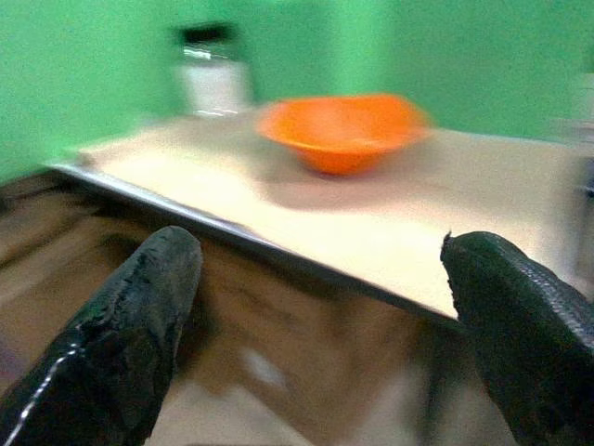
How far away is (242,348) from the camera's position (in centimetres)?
84.5

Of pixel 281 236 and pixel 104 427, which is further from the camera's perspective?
pixel 281 236

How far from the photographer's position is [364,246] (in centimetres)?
31.7

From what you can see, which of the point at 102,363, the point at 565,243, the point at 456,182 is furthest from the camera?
the point at 456,182

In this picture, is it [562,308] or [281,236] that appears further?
[281,236]

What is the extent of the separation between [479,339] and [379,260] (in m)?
0.219

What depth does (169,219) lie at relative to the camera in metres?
0.435

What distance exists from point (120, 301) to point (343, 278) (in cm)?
24.0

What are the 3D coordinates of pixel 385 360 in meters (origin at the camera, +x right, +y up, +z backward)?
(0.200, -0.320, -0.850)

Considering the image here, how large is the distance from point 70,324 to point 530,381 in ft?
0.259

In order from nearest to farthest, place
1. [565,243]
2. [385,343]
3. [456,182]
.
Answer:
[565,243] → [456,182] → [385,343]

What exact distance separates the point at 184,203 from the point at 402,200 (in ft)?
0.782

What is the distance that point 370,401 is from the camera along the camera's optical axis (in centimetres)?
85.1

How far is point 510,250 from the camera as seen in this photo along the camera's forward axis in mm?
79

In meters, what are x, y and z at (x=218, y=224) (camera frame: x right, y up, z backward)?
(-0.079, -0.006, -0.379)

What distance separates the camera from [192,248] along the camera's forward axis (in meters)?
0.094

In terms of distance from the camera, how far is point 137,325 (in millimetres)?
65

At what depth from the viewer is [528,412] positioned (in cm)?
6.6

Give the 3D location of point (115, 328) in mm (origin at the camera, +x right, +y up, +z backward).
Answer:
(-30, -18, -61)

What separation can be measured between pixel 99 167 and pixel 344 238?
416 millimetres

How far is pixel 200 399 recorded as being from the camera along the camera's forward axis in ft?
3.040

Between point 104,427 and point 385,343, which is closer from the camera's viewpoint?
point 104,427

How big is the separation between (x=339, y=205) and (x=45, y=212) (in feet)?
2.430
